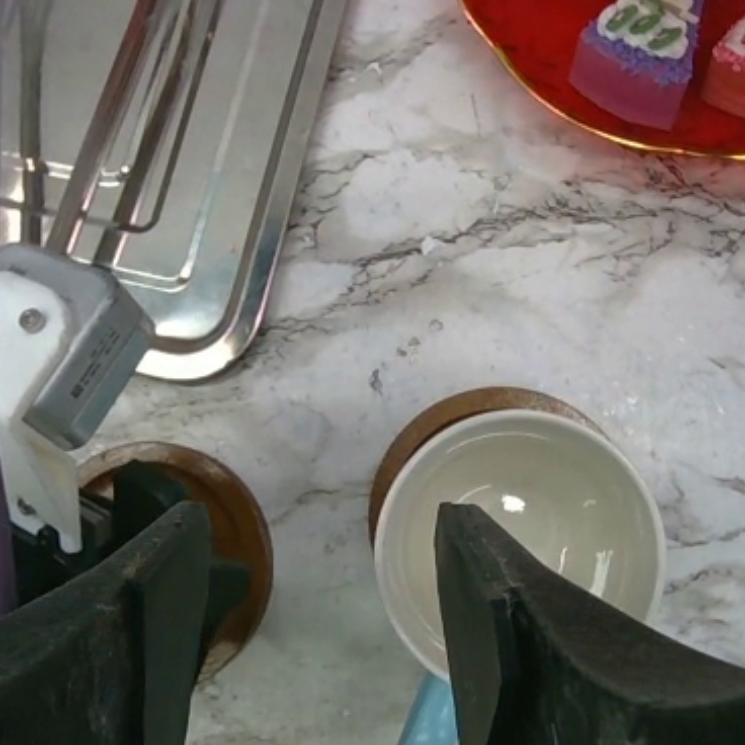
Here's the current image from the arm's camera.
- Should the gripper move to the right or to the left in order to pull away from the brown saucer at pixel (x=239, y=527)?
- Right.
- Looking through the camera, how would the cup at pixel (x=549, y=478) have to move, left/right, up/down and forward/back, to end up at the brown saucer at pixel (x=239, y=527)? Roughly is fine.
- Left: 0.11 m, down: 0.03 m and forward: 0.10 m.
